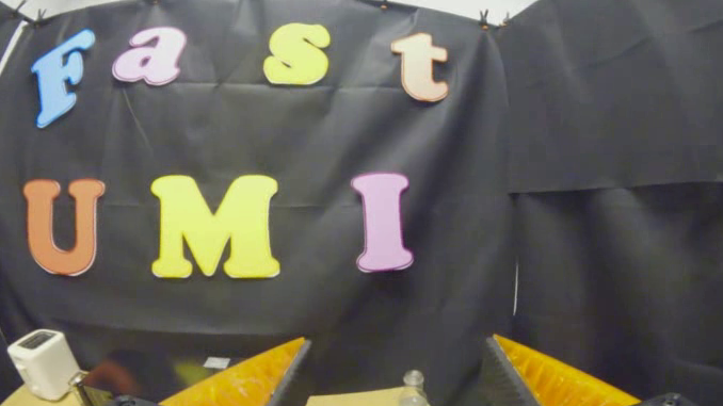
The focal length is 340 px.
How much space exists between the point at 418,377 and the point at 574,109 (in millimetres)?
824

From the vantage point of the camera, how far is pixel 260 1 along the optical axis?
2.922ft

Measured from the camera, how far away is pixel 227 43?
87.3 cm

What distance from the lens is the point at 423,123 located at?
1.000 meters

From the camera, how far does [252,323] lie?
0.844m

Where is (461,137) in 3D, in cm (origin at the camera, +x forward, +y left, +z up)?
(101.7, -30.5, 23.3)

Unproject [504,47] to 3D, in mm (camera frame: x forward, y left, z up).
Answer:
(1004, -480, 631)

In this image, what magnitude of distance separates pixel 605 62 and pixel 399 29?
0.670 meters

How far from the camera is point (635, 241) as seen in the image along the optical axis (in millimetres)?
571

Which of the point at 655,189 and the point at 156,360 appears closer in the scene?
the point at 655,189

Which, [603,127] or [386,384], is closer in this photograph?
[603,127]

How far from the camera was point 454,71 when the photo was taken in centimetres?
102.4

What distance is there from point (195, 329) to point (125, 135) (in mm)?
651

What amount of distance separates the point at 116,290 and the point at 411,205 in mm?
910

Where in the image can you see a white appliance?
[44, 362]

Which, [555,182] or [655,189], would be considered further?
[555,182]

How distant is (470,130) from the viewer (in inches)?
40.33

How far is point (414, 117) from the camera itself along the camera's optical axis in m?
1.002
